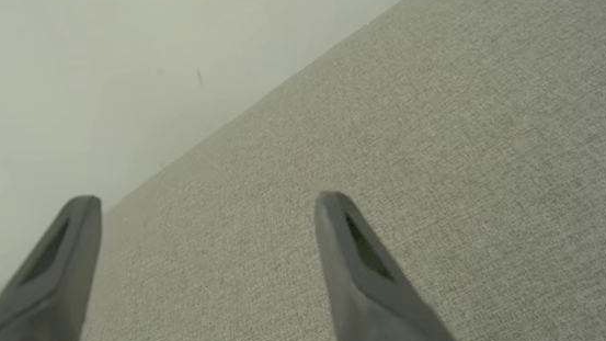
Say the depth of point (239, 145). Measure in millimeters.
~426 mm
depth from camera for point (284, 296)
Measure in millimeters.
~269 mm
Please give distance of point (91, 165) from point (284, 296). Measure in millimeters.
~511 mm
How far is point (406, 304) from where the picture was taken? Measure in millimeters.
~84 mm
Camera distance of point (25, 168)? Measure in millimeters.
~684 mm
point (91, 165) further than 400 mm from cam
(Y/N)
Y
